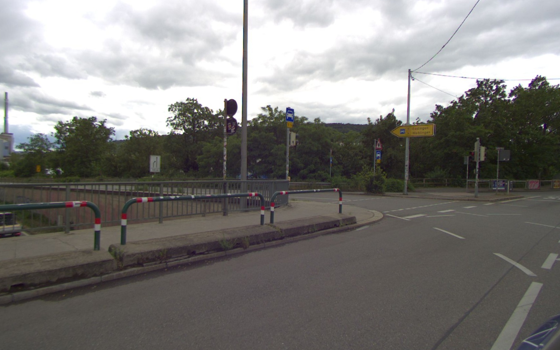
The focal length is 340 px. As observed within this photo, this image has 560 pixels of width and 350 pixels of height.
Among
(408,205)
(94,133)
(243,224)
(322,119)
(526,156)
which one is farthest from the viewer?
(94,133)

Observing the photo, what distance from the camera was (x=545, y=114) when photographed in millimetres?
45990

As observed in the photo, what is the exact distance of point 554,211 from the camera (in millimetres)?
14199

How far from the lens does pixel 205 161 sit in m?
41.5

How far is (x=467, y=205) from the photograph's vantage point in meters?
16.1

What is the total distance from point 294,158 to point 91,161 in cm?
4201

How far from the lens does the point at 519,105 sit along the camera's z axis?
46087 mm

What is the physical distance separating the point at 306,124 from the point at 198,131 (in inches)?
648

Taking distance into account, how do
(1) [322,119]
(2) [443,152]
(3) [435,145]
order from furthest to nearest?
(3) [435,145]
(2) [443,152]
(1) [322,119]

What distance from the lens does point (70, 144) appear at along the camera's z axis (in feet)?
197

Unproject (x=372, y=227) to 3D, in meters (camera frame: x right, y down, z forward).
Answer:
(2.42, 1.33, 9.18)

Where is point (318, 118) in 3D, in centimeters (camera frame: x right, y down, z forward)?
(364, -528, 3332)

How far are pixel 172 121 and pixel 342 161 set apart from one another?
24.3 m

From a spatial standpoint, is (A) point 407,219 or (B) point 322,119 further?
(B) point 322,119

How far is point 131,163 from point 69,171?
20714mm

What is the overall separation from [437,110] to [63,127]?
70650mm

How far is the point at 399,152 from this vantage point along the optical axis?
116ft

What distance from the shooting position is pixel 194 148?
140ft

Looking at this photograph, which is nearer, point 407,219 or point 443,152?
point 407,219

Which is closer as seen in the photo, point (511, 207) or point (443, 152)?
point (511, 207)

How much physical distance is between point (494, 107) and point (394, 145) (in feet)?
45.3

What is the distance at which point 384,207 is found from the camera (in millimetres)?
14422

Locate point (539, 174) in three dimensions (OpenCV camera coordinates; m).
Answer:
(32.46, -0.14, 45.03)
